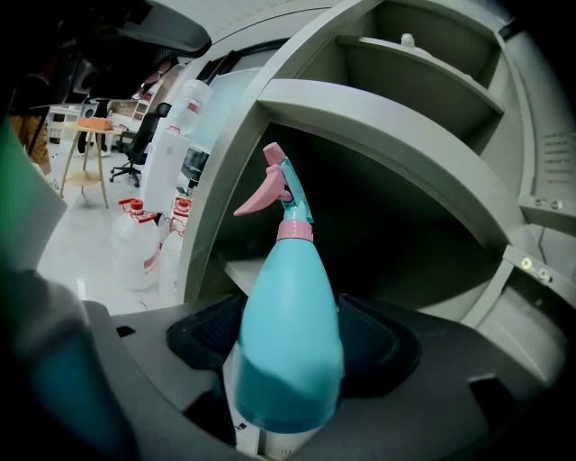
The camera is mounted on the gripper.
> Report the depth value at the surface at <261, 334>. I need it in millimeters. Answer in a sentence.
In this image, the depth of the surface at <261, 334> is roughly 63 millimeters.
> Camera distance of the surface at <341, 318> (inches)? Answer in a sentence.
Measured from the camera, the surface at <341, 318> is 2.9 inches away.
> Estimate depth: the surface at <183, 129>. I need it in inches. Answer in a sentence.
The distance from the camera to the surface at <183, 129> is 32.3 inches.
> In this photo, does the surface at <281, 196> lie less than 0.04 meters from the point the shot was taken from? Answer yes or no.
No
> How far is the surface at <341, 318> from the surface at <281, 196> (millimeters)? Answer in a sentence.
The straight-line distance between the surface at <341, 318> and the surface at <281, 196> is 91 millimeters.
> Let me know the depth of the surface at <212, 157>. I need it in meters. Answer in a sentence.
In this image, the depth of the surface at <212, 157> is roughly 0.125 meters.
